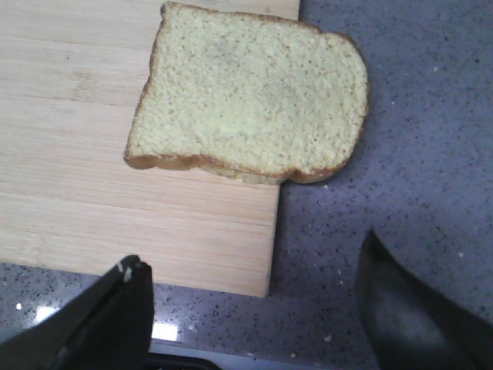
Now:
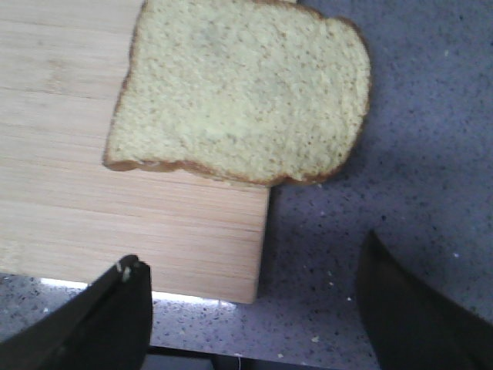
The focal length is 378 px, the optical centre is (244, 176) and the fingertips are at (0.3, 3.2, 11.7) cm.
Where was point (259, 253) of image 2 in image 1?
[271, 247]
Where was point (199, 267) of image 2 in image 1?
[213, 259]
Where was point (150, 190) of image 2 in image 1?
[167, 187]
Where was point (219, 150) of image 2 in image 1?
[232, 146]
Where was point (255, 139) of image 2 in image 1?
[265, 136]
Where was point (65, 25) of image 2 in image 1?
[91, 43]
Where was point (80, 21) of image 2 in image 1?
[105, 40]
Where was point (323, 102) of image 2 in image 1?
[326, 104]
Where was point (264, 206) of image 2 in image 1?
[275, 201]
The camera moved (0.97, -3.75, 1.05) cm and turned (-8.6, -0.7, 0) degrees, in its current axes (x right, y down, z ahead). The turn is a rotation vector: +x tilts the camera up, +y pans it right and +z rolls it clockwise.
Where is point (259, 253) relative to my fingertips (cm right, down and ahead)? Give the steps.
In image 1: (271, 247)
Lens distortion: small
With the camera's turn undone = (271, 247) rotated by (8.6, 0.7, 0) degrees = (275, 189)
Shift in y = 189 - 253 = -64 px
Pixels from centre = 189 - 176 = 13 px
Depth = (focal length × move down - pixels from centre × move ahead) / shift = (378 × (-3.75) - 13 × 1.05) / (-64) = (-1417.5 - 13.65) / (-64) = -1431.15 / (-64) = 22.4 cm
Right of the camera = (x - centre x) × depth / focal length = (259 - 244) × 22.4 / 378 = 0.9 cm
Down from the camera = (y - centre y) × depth / focal length = (253 - 176) × 22.4 / 378 = 4.6 cm
Offset = (right, down, depth) - fingertips = (0.9, 4.6, 22.4) - (0.3, 3.2, 11.7) = (0.6, 1.4, 10.7) cm
If I closed now, would that point be between the fingertips? no
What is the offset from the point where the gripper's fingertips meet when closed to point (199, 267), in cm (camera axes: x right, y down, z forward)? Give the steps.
In image 1: (213, 259)
Lens distortion: small
With the camera's turn undone = (213, 259) rotated by (8.6, 0.7, 0) degrees = (218, 201)
Shift in y = 201 - 267 = -66 px
Pixels from centre = 201 - 176 = 25 px
Depth = (focal length × move down - pixels from centre × move ahead) / shift = (378 × (-3.75) - 25 × 1.05) / (-66) = (-1417.5 - 26.25) / (-66) = -1443.75 / (-66) = 21.9 cm
Right of the camera = (x - centre x) × depth / focal length = (199 - 244) × 21.9 / 378 = -2.6 cm
Down from the camera = (y - centre y) × depth / focal length = (267 - 176) × 21.9 / 378 = 5.3 cm
Offset = (right, down, depth) - fingertips = (-2.6, 5.3, 21.9) - (0.3, 3.2, 11.7) = (-2.9, 2.1, 10.2) cm
If I closed now, would that point be between the fingertips? no
